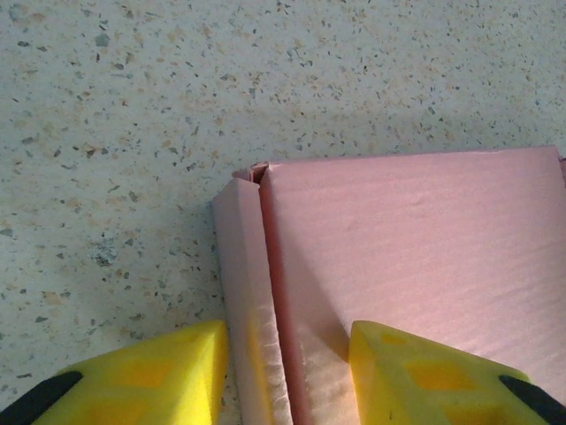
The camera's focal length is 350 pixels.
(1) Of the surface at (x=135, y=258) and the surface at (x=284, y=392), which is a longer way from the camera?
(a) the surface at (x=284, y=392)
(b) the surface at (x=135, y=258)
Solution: (b)
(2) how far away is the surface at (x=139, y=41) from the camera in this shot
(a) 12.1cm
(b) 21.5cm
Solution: (a)
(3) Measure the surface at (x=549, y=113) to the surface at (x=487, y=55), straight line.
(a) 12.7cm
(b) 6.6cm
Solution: (b)
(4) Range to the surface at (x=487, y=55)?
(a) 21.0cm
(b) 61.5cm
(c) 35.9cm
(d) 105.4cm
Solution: (a)
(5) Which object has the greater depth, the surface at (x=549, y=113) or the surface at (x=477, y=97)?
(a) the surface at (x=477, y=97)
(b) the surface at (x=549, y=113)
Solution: (b)
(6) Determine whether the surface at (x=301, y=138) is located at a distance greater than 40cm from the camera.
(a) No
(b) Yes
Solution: (a)
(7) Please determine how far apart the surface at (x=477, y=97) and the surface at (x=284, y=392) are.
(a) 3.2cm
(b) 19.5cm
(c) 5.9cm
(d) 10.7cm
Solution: (b)
